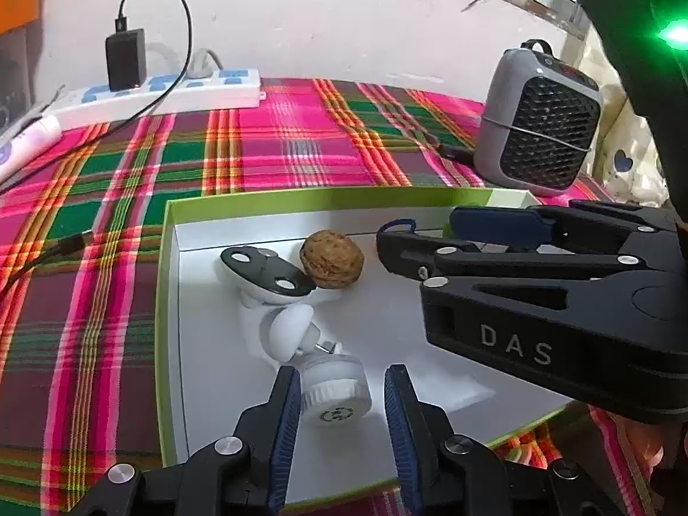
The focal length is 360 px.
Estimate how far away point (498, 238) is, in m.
0.166
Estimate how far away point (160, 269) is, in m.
0.134
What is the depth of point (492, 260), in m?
0.103
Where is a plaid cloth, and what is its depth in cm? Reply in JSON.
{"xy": [56, 403], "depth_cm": 11.8}
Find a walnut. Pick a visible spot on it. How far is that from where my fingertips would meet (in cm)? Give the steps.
Where the fingertips would meet: pixel (340, 378), depth ≈ 13.1 cm
Walnut: pixel (333, 260), depth ≈ 17.1 cm
Ahead = object depth - fingertip depth = 17.1 - 13.1 = 4.0 cm
Right of the fingertips ≈ -0.3 cm
Down from the fingertips ≈ -4.6 cm
Distance = sqrt(ahead^2 + right^2 + down^2) = sqrt(4.0^2 + (-0.3)^2 + (-4.6)^2) = 6.1 cm
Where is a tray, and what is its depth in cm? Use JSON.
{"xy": [216, 368], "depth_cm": 14.6}
